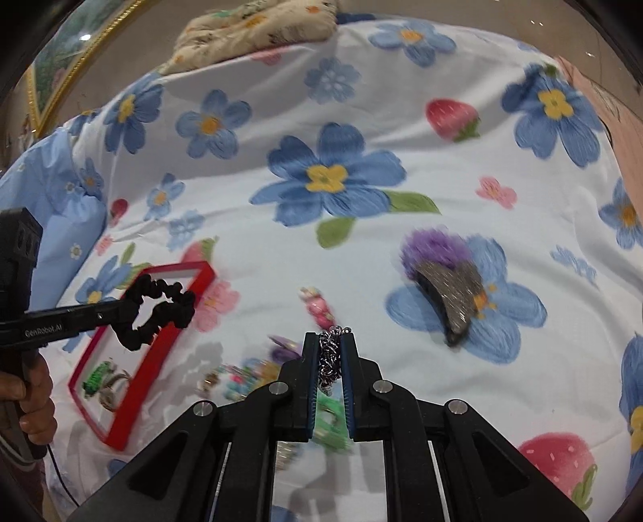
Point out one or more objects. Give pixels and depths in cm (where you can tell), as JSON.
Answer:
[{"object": "box", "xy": [161, 349], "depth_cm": 23.7}, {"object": "scrunchie", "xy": [161, 317], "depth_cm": 19.7}, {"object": "silver chain", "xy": [330, 357]}]

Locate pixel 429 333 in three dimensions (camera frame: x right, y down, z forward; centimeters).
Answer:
(9.3, 5.3, 20.6)

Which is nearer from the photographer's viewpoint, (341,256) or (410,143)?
(341,256)

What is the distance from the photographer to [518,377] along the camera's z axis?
151mm

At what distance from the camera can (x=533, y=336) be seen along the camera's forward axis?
0.564 ft

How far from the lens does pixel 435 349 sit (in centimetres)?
19.5

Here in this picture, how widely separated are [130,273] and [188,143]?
320 mm

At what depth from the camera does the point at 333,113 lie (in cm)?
41.9

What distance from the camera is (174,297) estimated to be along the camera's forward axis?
0.214 meters

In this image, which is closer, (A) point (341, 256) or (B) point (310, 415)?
(B) point (310, 415)

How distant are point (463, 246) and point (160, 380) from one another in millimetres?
374

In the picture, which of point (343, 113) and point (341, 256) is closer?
point (341, 256)

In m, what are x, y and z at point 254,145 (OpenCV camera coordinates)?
(-0.152, -0.274, 0.456)

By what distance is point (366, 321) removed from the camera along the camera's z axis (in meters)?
0.233

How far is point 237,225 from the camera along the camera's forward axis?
40.4 cm

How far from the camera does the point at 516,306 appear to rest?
20.1cm

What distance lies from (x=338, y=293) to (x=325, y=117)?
0.372m

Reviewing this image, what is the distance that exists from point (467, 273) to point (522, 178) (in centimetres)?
30.9
